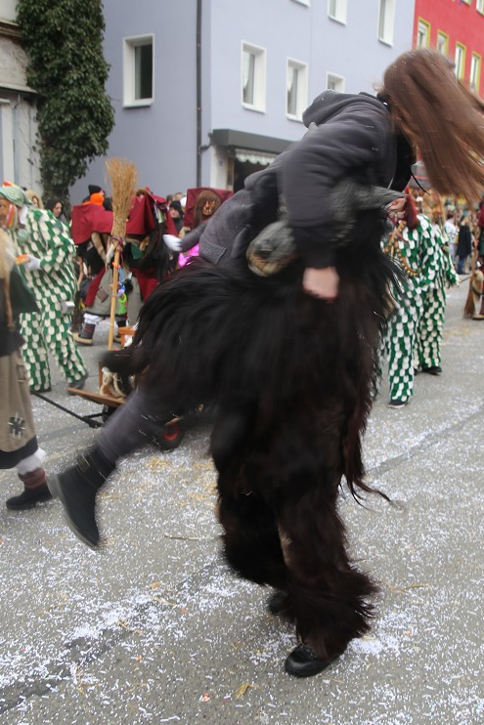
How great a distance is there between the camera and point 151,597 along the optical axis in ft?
10.00

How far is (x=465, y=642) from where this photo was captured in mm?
2734

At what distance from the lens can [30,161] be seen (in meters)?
15.0

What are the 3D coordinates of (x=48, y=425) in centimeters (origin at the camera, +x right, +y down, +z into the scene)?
(-152, 50, 571)

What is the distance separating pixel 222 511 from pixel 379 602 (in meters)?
0.93

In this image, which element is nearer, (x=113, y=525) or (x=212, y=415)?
(x=212, y=415)

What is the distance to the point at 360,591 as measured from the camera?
96.6 inches

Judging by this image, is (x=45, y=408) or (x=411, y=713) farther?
(x=45, y=408)

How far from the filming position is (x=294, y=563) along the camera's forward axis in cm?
234

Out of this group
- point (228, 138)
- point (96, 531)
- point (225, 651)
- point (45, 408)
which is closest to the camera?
point (96, 531)

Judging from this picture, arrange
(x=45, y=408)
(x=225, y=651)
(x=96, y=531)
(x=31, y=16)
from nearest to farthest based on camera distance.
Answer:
(x=96, y=531)
(x=225, y=651)
(x=45, y=408)
(x=31, y=16)

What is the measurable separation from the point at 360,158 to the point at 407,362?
15.4 ft

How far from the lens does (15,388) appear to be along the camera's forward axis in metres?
3.69

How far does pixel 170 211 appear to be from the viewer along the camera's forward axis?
1121 centimetres

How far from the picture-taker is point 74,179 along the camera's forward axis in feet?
51.2

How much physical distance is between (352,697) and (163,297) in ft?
4.91

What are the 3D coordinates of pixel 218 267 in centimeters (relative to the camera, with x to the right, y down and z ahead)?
(-7, -30, 232)

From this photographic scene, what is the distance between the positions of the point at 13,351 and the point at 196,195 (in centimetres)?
364

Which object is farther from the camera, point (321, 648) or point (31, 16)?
point (31, 16)

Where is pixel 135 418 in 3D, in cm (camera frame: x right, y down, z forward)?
(-32, 17, 216)

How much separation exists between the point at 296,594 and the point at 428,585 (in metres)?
1.09

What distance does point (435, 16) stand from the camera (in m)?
26.1

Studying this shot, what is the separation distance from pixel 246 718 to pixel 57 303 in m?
4.87
